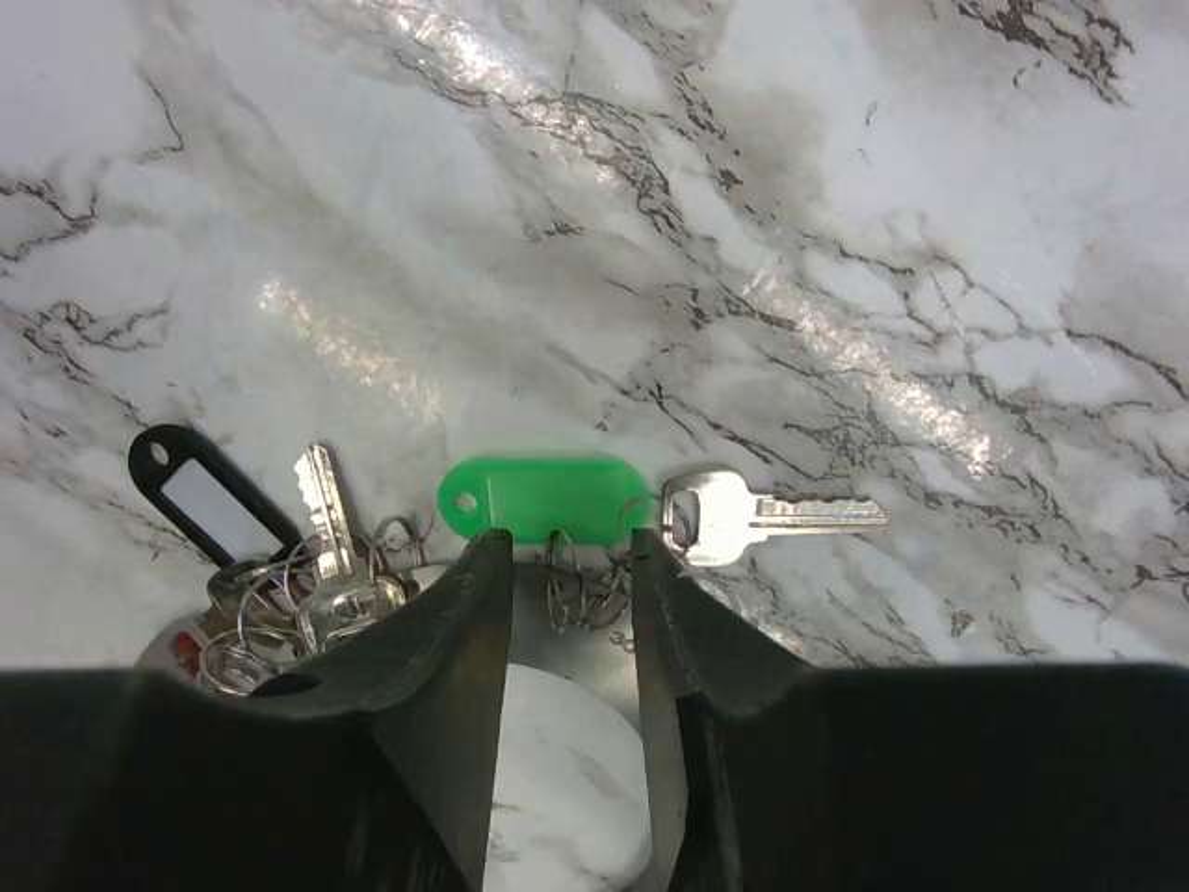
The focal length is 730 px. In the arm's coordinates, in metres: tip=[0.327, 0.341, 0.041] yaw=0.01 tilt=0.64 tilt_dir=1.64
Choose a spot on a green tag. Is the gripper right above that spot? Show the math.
Green tag: pixel (591, 497)
Going straight down, the gripper lands at: (577, 512)
Offset right in the picture ≈ 0.003 m
Offset up in the picture ≈ 0.004 m
Picture right, in the arm's axes = (cos(yaw), sin(yaw)) = (cos(0.01), sin(0.01)) = (1.000, 0.010)
Picture up, in the arm's axes = (-sin(yaw), cos(yaw)) = (-0.010, 1.000)
Move = offset right · picture right + offset up · picture up = 0.003 · (1.000, 0.010) + 0.004 · (-0.010, 1.000) = (0.003, 0.004) m
Target = tip + move = (0.327, 0.341) + (0.003, 0.004) = (0.330, 0.345) m
Distance to move = √(0.003² + 0.004²) = 0.005 m
Lined up (within 0.02 m)? 0.005 < 0.02, so yes
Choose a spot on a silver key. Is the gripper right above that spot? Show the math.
Silver key: pixel (736, 519)
Going straight down, the gripper lands at: (577, 512)
Offset right in the picture ≈ 0.037 m
Offset up in the picture ≈ -0.002 m
Picture right, in the arm's axes = (cos(yaw), sin(yaw)) = (cos(0.01), sin(0.01)) = (1.000, 0.010)
Picture up, in the arm's axes = (-sin(yaw), cos(yaw)) = (-0.010, 1.000)
Move = offset right · picture right + offset up · picture up = 0.037 · (1.000, 0.010) + (-0.002) · (-0.010, 1.000) = (0.037, -0.002) m
Target = tip + move = (0.327, 0.341) + (0.037, -0.002) = (0.364, 0.339) m
Distance to move = √(0.037² + (-0.002)²) = 0.037 m
Lined up (within 0.02 m)? 0.037 ≥ 0.02, so no
